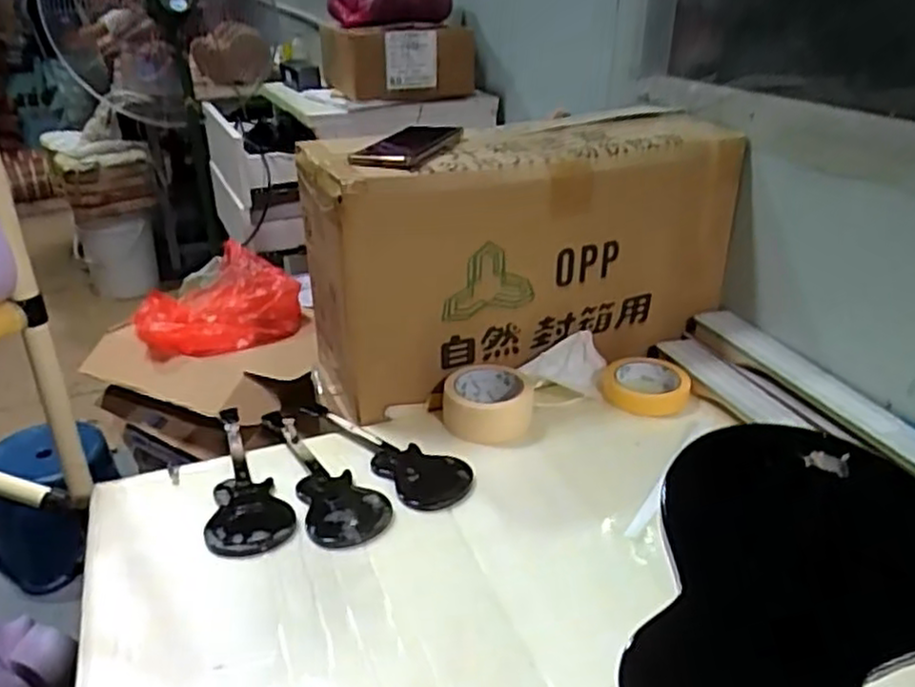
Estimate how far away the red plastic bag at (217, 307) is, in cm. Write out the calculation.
Edges: (133, 318), (303, 318)
Real size ≈ 29.0 cm
Apparent size = 303 − 133 = 170 px
Focal length ≈ 730 px
Depth = focal length × real size / apparent size = 730 × 29.0 / 170 = 124.5 cm
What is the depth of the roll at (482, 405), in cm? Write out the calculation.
Edges: (441, 405), (533, 405)
Real size ≈ 10.7 cm
Apparent size = 533 − 441 = 92 px
Depth = focal length × real size / apparent size = 730 × 10.7 / 92 = 84.9 cm
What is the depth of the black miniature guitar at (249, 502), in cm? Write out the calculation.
Edges: (236, 409), (217, 555)
Real size ≈ 15.3 cm
Apparent size = √((236 − 217)² + (555 − 409)²) = 147 px
Depth = focal length × real size / apparent size = 730 × 15.3 / 147 = 76.0 cm
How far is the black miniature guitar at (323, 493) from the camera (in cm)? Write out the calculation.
Edges: (262, 416), (390, 524)
Real size ≈ 17.3 cm
Apparent size = √((390 − 262)² + (524 − 416)²) = 167 px
Depth = focal length × real size / apparent size = 730 × 17.3 / 167 = 75.6 cm
